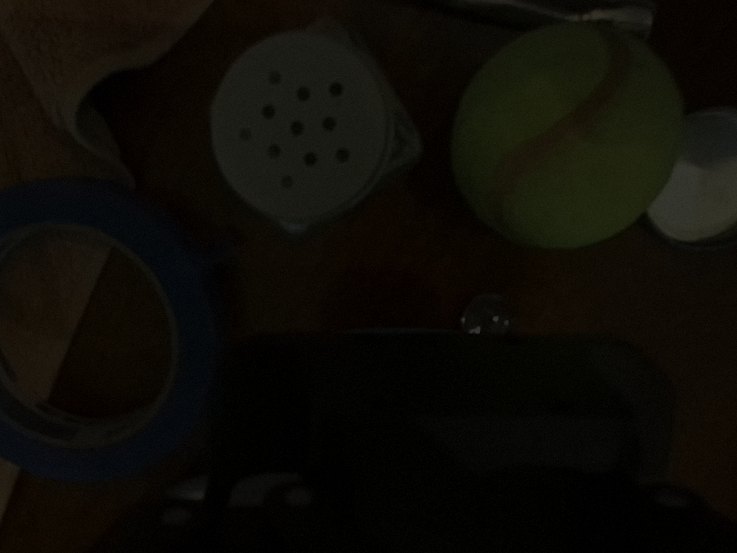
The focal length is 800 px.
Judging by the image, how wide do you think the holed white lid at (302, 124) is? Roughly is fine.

I'd estimate 4 centimeters.

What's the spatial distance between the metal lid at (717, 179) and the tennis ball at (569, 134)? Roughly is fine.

Just about 9 centimeters.

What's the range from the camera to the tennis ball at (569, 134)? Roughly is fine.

It's about 20 centimeters away.

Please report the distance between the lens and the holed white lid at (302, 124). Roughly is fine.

I'd estimate 18 centimeters.

